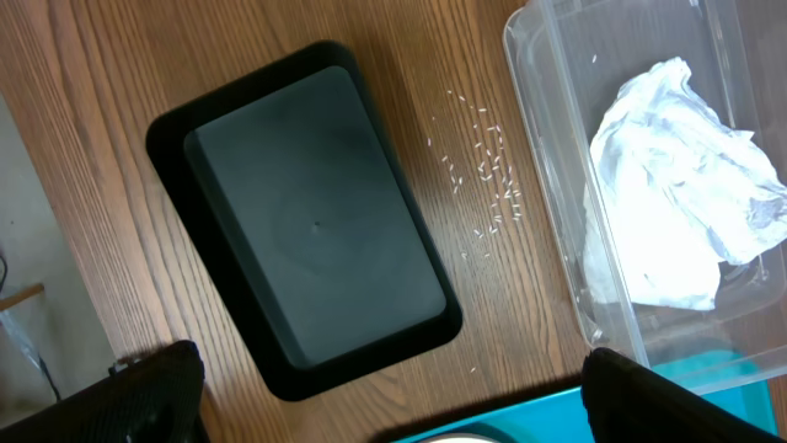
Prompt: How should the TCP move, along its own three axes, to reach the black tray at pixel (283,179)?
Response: left: 10.2cm, down: 5.3cm, forward: 27.6cm

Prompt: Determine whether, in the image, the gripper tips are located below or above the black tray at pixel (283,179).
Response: below

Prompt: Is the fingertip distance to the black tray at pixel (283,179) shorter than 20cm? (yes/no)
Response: no

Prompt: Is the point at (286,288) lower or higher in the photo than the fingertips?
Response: higher

